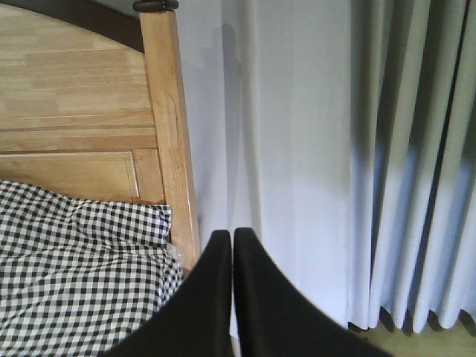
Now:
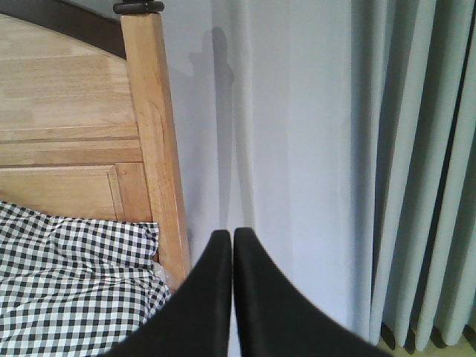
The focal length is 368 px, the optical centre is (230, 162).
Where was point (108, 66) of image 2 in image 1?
[127, 59]
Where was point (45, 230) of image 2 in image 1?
[67, 210]
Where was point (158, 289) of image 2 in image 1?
[170, 266]
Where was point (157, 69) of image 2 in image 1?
[172, 62]
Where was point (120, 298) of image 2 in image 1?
[138, 270]
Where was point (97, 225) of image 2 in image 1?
[114, 207]
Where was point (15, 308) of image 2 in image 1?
[43, 277]
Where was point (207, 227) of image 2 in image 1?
[216, 212]
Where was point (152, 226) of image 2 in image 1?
[165, 208]
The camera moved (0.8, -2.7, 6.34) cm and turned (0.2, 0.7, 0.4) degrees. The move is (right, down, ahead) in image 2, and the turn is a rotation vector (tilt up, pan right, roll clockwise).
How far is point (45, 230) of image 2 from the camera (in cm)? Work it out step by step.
Match in image 1: (67, 210)
Lens distortion: small
With the camera's turn undone = (67, 210) rotated by (-0.2, -0.7, -0.4) degrees = (62, 213)
Parallax in x = 62 − 45 = 17 px
Pixels from centre = 62 − 230 = -168 px
Depth = (focal length × move right − pixels from centre × move ahead) / parallax = (368 × 0.8 − (-168) × 6.34) / 17 = (294.4 − (-1065.12)) / 17 = 1359.52 / 17 = 80.0 cm
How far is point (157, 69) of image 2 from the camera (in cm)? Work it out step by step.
Match in image 1: (172, 62)
Lens distortion: small
With the camera's turn undone = (172, 62) rotated by (-0.2, -0.7, -0.4) degrees = (167, 64)
Parallax in x = 167 − 157 = 10 px
Pixels from centre = 167 − 230 = -63 px
Depth = (focal length × move right − pixels from centre × move ahead) / parallax = (368 × 0.8 − (-63) × 6.34) / 10 = (294.4 − (-399.42)) / 10 = 693.82 / 10 = 69.4 cm
